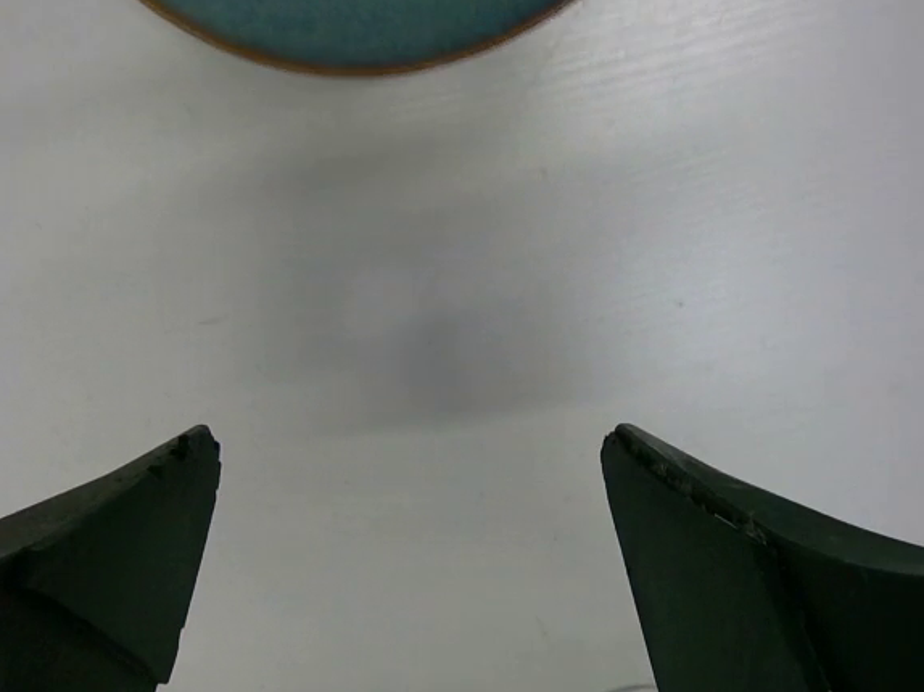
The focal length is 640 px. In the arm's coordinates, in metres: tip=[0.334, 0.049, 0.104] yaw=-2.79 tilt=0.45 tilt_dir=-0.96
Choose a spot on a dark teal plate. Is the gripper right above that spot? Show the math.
Dark teal plate: at (367, 12)
Going straight down, the gripper lands at: (445, 283)
Gap right in the picture ~ -0.022 m
Gap up in the picture ~ 0.096 m
Picture right, in the arm's axes = (cos(yaw), sin(yaw)) = (cos(-2.79), sin(-2.79)) = (-0.939, -0.344)
Picture up, in the arm's axes = (-sin(yaw), cos(yaw)) = (0.344, -0.939)
Move = gap right * picture right + gap up * picture up = -0.022 * (-0.939, -0.344) + 0.096 * (0.344, -0.939) = (0.054, -0.083) m
Goal = tip + move = (0.334, 0.049) + (0.054, -0.083) = (0.388, -0.034) m
Length of the move = sqrt(0.054**2 + (-0.083)**2) = 0.099 m
Lined up (within 0.02 m)? 0.099 >= 0.02, so no
